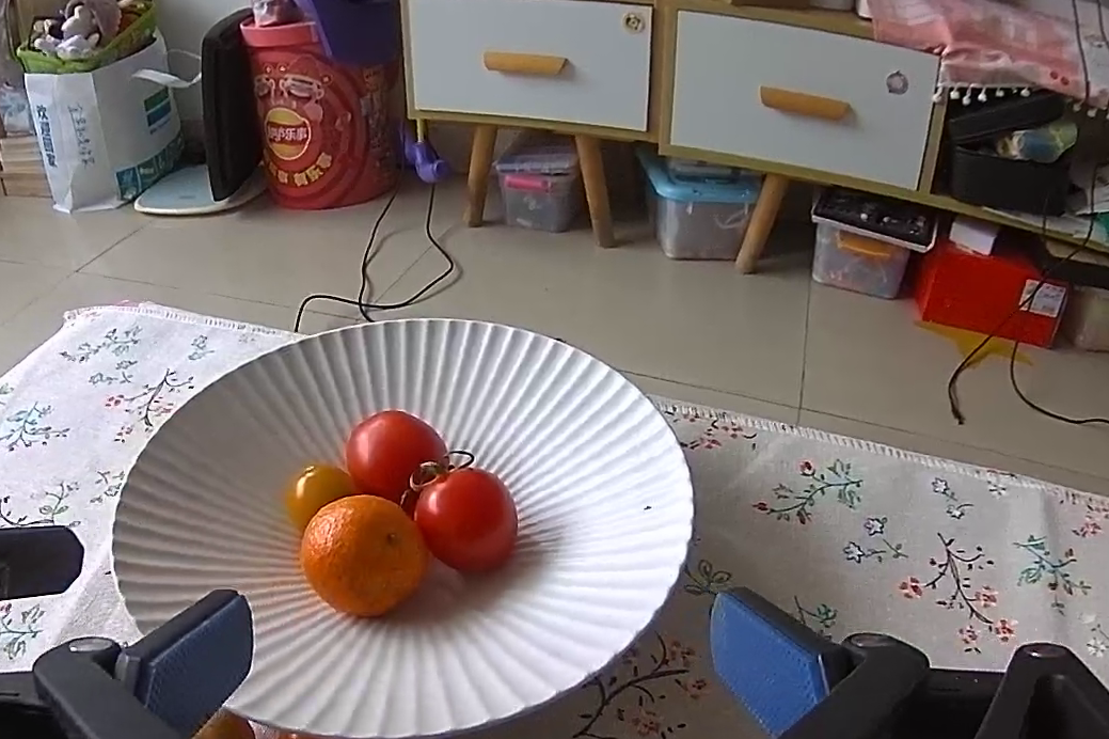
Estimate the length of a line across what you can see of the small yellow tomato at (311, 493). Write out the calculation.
Real size ≈ 2.5 cm
Endpoints: (287, 511), (344, 470)
Size in pixels = √((344 - 287)² + (511 - 470)²) = 70 px
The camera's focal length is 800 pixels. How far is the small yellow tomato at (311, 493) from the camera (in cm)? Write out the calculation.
Distance from the camera = focal length × real size / size in pixels = 800 × 2.5 / 70 = 28.6 cm
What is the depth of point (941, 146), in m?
0.851
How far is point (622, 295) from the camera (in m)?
1.050
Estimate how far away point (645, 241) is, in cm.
116.3
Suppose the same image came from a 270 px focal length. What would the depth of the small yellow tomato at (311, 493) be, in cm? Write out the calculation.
Distance from the camera = focal length × real size / size in pixels = 270 × 2.5 / 70 = 9.6 cm
